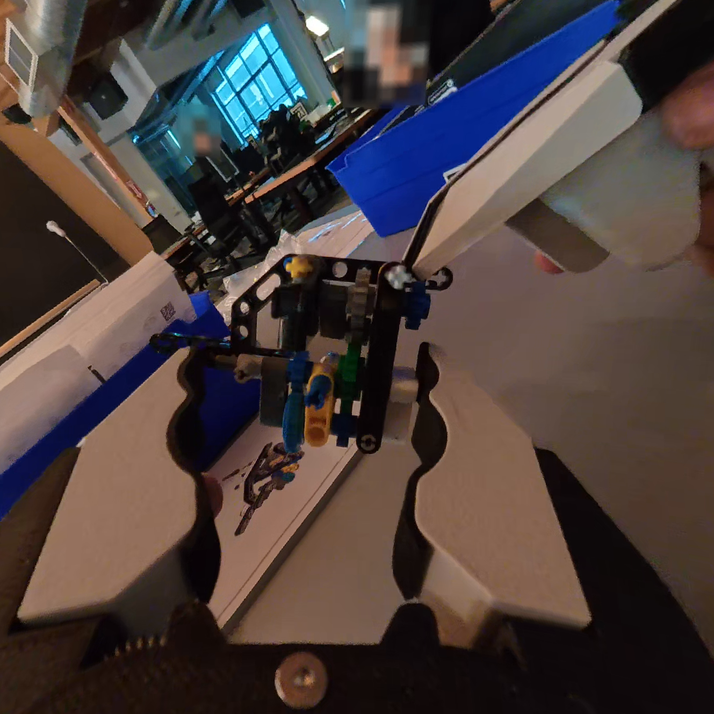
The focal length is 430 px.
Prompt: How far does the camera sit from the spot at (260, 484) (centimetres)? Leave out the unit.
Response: 26.5

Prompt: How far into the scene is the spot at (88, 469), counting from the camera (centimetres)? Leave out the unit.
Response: 7.7

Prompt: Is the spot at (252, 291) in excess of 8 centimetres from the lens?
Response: Yes.

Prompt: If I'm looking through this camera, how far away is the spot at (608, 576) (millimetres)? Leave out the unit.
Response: 68

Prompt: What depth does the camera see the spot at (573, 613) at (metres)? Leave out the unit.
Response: 0.062

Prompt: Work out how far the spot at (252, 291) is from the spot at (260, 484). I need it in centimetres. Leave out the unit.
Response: 17.1

